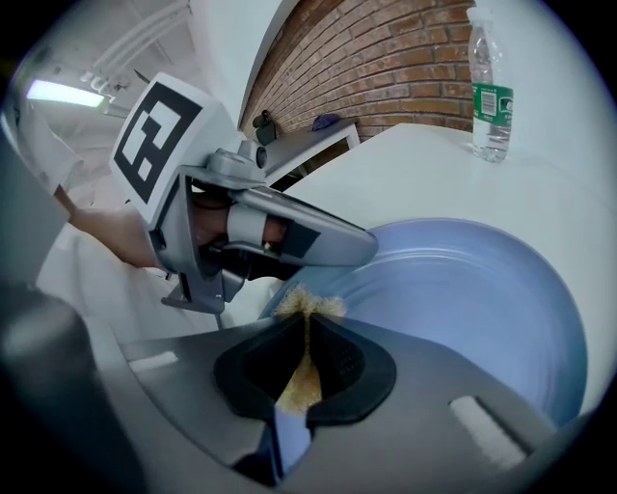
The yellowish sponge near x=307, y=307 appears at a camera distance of 0.100 m.
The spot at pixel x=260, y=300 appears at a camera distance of 0.169 m.
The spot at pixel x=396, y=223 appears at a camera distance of 0.104 m.
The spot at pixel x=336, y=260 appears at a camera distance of 0.110 m.
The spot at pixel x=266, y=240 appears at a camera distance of 0.101 m.
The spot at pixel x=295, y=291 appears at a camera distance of 0.109 m.
